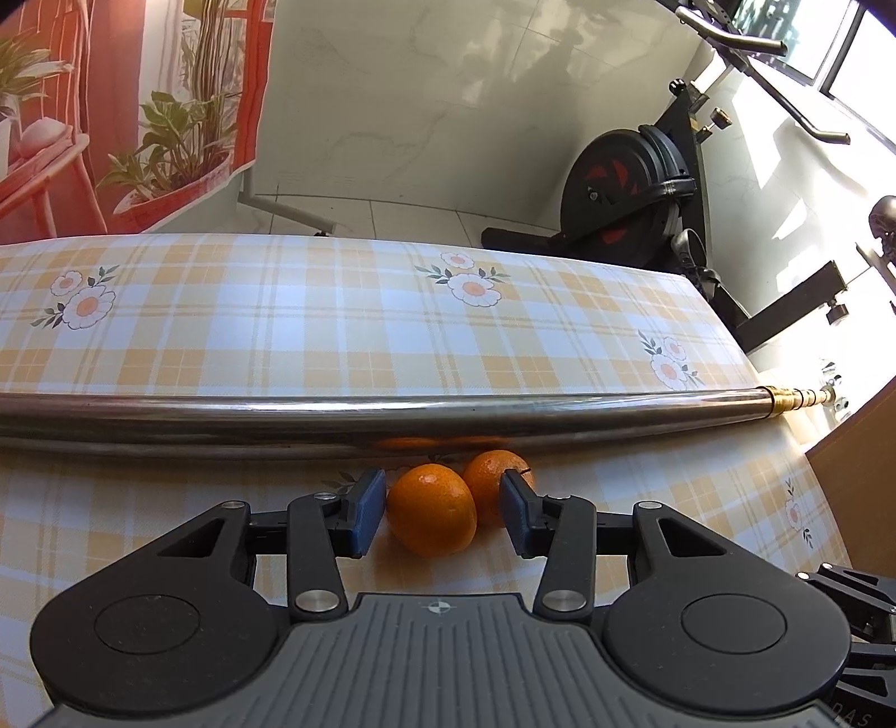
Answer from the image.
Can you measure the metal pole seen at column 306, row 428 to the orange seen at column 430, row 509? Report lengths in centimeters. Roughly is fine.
6

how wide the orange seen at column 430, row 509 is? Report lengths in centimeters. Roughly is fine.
3

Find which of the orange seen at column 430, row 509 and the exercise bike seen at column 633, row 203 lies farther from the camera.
exercise bike

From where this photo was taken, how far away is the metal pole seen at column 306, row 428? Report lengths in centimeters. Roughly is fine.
17

